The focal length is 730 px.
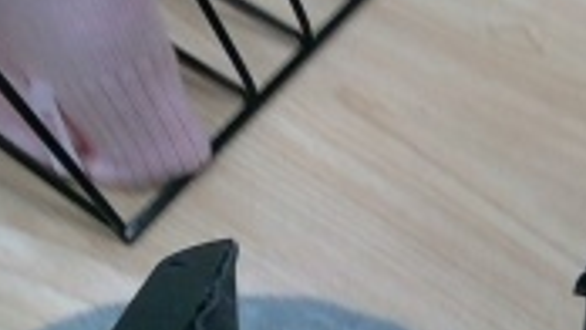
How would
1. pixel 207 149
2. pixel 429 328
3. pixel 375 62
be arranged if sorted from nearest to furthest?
pixel 429 328, pixel 207 149, pixel 375 62

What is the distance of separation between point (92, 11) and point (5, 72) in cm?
3.3

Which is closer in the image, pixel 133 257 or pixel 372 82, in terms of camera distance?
pixel 133 257

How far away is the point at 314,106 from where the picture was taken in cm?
25.3

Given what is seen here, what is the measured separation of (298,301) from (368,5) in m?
0.122

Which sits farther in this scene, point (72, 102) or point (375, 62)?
point (375, 62)

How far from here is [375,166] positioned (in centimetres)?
23.9

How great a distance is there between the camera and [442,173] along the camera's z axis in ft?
0.777

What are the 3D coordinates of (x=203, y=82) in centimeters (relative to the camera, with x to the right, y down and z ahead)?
(-3.0, -2.8, 25.9)

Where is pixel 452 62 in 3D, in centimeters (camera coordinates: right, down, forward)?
(5.7, -3.6, 26.1)

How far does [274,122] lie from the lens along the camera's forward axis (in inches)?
9.86

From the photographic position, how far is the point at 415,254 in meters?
0.222

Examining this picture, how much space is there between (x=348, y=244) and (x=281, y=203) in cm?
2.6

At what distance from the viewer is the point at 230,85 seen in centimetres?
25.6

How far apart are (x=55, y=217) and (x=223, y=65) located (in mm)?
77

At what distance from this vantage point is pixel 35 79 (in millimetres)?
208

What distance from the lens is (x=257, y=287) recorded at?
21.9cm

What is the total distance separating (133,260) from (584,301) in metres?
0.137

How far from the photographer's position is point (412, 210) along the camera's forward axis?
0.230 meters

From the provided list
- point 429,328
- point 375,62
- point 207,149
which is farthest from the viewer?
point 375,62

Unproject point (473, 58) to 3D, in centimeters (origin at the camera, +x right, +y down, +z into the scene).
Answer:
(6.4, -3.7, 26.1)

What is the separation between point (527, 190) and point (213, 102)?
10.8 centimetres
